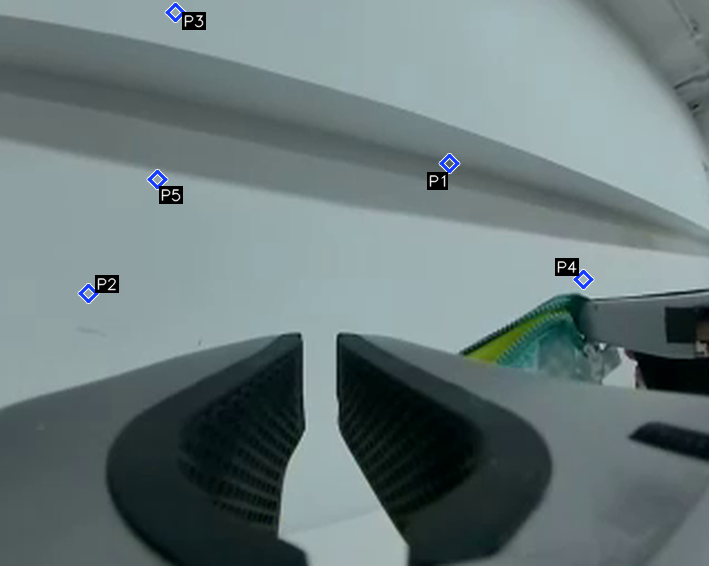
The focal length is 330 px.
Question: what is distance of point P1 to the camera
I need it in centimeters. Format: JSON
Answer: {"result_cm": 83.9}

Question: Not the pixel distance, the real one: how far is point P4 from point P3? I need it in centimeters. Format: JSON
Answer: {"result_cm": 140.3}

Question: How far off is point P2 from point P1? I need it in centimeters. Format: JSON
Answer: {"result_cm": 84.7}

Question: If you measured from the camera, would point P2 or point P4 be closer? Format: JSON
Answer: {"result": "point P2"}

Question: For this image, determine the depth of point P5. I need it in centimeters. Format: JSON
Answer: {"result_cm": 51.0}

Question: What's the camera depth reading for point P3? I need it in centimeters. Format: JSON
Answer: {"result_cm": 37.4}

